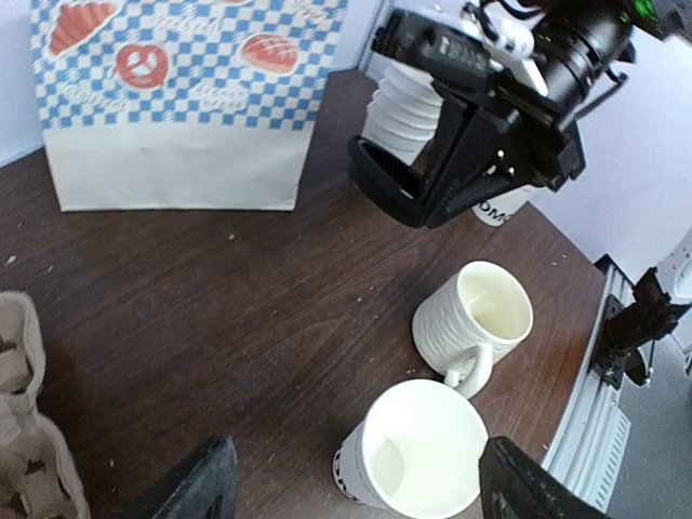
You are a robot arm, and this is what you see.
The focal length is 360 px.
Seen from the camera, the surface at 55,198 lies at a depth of 32 cm.
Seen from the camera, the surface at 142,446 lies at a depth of 23 cm.
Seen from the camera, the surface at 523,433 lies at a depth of 34 cm.
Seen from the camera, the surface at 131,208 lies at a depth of 35 cm.
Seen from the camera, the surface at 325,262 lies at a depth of 39 cm.
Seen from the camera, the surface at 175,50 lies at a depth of 24 cm.
